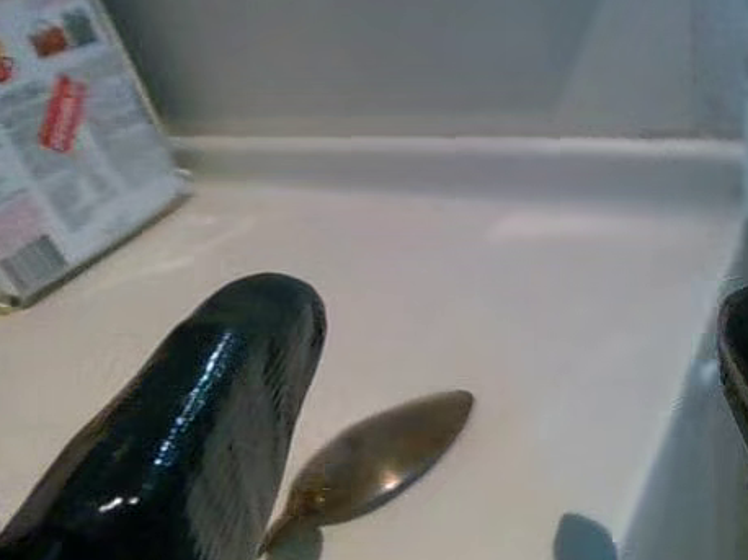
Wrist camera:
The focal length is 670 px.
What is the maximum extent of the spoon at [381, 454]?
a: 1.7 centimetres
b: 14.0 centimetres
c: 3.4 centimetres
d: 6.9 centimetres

d: 6.9 centimetres

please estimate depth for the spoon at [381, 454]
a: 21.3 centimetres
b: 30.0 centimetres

a: 21.3 centimetres

